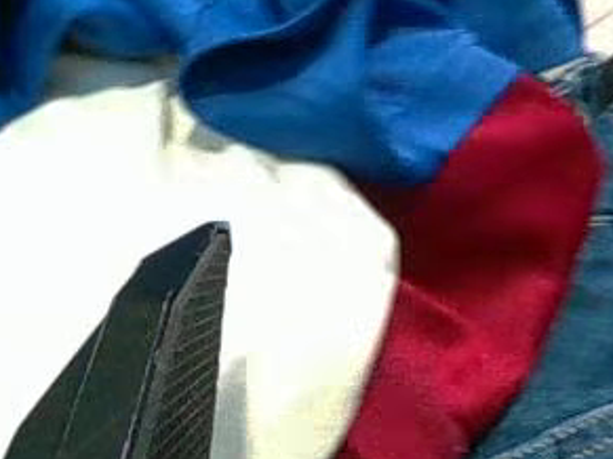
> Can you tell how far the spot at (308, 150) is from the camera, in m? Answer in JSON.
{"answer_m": 0.173}
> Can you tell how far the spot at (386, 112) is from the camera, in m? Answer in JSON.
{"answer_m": 0.185}
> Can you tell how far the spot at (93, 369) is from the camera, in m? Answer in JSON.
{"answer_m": 0.082}
